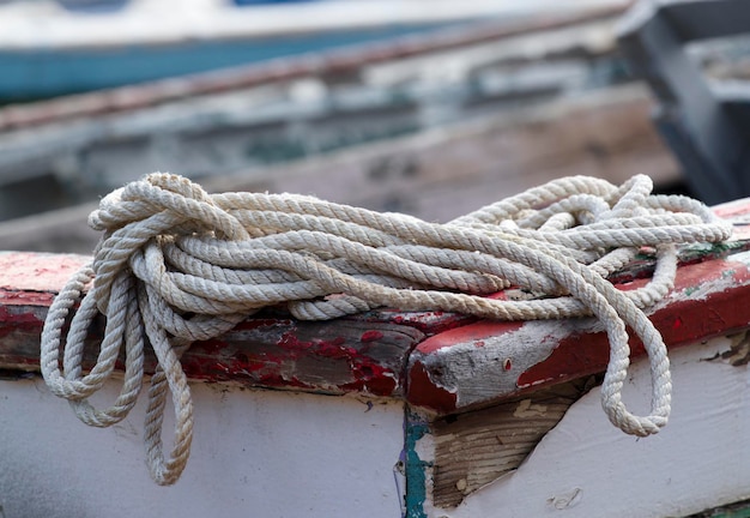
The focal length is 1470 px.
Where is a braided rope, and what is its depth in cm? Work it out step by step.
Location: (362, 265)
Edges: (50, 308), (726, 236)
Apparent size = sqrt((726 - 50)^2 + (308 - 236)^2) = 680 px
True size ≈ 52.0 cm
Distance from the camera = focal length * true size / apparent size = 1470 * 52.0 / 680 = 112.4 cm
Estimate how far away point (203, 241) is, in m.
1.135
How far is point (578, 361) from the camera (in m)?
1.131
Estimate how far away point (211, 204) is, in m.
1.126
